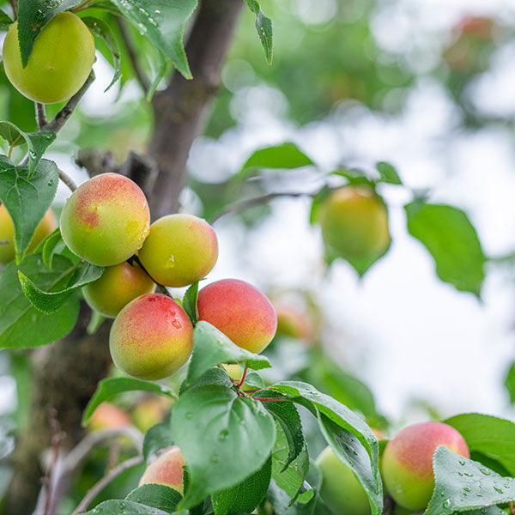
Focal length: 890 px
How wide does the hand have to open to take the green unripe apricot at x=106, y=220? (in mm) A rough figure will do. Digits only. 41
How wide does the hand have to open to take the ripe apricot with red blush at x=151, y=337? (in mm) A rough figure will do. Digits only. 40
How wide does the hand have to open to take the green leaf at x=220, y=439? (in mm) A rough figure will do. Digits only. 48
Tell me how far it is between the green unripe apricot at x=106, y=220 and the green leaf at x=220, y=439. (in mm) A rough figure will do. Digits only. 121
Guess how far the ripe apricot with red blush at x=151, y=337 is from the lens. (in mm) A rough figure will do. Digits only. 406
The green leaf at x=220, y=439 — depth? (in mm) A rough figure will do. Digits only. 356
